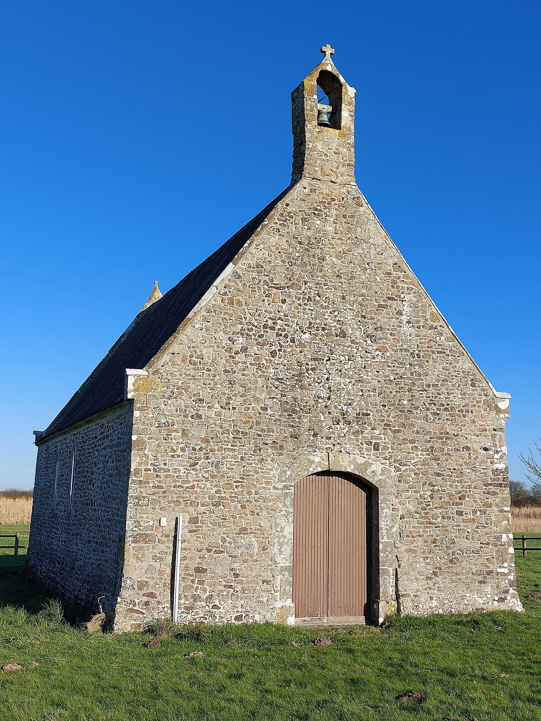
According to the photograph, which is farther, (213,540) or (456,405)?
(456,405)

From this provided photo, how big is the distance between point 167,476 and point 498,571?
688 centimetres

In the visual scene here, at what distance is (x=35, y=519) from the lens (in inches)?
768

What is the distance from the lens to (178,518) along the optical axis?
408 inches

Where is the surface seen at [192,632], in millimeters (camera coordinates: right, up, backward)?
(-1227, -4302, -9586)

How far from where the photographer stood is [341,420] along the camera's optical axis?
11758mm

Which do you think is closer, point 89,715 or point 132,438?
point 89,715

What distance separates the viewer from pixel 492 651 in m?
9.39

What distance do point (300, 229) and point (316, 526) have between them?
5.83 m

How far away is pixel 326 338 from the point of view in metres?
12.0

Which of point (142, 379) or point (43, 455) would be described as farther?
point (43, 455)

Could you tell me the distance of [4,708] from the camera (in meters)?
6.72

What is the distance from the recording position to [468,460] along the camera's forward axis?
40.7 ft

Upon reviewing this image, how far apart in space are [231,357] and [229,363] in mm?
130

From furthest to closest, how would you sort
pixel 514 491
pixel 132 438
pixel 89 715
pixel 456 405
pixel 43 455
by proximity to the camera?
1. pixel 514 491
2. pixel 43 455
3. pixel 456 405
4. pixel 132 438
5. pixel 89 715

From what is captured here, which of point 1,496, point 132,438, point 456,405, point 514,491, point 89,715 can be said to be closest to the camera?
point 89,715

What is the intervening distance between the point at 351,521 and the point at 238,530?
2.37 meters

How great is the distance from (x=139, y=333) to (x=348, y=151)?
28.2ft

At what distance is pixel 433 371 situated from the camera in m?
12.6

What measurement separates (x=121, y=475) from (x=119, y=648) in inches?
118

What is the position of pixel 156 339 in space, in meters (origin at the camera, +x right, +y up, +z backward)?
(-2.57, 0.48, -13.66)

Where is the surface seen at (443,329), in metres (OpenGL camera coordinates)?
(3.65, 0.65, -12.81)

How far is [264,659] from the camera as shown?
852cm
